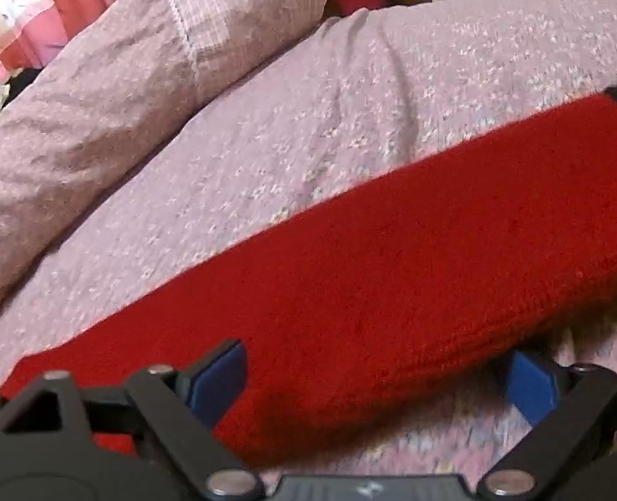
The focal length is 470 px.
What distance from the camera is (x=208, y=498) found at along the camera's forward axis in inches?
2.22

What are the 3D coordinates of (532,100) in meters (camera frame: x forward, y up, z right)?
(0.225, 0.080, 0.118)

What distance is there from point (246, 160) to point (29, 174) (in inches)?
14.36

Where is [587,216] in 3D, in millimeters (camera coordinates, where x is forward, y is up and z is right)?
(137, 11, 91)

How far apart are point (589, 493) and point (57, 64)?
0.82 meters

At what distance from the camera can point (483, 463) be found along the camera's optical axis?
0.395ft

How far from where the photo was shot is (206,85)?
626 mm

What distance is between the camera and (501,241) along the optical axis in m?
0.15

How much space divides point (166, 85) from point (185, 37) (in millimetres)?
87

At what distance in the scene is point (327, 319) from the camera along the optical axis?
0.17 metres

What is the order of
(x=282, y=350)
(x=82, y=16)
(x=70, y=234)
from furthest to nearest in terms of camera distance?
(x=82, y=16)
(x=70, y=234)
(x=282, y=350)

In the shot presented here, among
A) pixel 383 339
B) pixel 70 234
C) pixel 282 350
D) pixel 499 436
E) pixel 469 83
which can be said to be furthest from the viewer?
pixel 70 234

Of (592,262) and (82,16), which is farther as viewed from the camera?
(82,16)

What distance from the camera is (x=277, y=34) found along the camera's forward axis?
65.6cm

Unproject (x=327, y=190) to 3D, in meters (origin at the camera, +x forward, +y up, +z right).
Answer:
(0.276, 0.035, 0.011)

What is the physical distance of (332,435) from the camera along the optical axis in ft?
0.51

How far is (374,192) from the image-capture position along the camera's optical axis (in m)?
0.21

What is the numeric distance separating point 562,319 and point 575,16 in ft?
0.87

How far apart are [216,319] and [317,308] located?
0.05 meters

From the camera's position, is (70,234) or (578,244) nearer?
(578,244)

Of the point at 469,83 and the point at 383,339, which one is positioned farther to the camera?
the point at 469,83

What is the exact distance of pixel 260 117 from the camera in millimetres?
470

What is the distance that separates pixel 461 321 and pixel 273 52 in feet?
2.04
